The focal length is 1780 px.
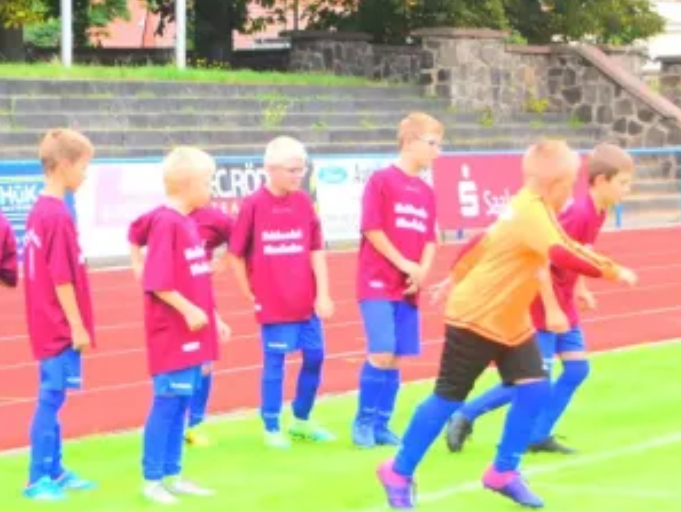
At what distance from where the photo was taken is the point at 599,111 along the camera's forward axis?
3558 centimetres

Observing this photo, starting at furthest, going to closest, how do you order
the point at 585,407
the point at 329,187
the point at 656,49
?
1. the point at 656,49
2. the point at 329,187
3. the point at 585,407

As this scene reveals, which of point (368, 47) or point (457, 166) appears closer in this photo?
point (457, 166)

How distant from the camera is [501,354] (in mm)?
8027

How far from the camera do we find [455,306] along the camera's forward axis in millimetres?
8003

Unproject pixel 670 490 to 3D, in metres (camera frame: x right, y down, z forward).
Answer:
(1.58, 1.12, 8.65)

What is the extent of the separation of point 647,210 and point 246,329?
15.6 meters

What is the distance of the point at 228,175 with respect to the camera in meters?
23.3

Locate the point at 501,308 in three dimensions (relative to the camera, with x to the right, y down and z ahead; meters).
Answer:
(0.71, 0.23, 7.93)

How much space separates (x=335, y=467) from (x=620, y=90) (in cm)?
2670

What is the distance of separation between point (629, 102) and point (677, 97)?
8.38 ft

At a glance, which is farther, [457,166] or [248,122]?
[248,122]

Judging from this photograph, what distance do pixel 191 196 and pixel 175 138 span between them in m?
19.5

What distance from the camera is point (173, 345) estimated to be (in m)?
8.33

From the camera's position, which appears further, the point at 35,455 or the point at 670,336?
the point at 670,336

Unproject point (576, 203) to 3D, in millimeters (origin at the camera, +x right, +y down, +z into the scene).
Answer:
(1264, -284, 9624)

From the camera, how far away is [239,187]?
23.4 m

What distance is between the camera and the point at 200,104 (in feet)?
98.3

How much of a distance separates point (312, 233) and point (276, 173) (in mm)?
541

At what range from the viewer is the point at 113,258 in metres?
21.4

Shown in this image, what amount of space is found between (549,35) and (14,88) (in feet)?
53.0

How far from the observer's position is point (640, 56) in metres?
37.7

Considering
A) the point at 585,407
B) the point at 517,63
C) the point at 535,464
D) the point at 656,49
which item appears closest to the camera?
the point at 535,464
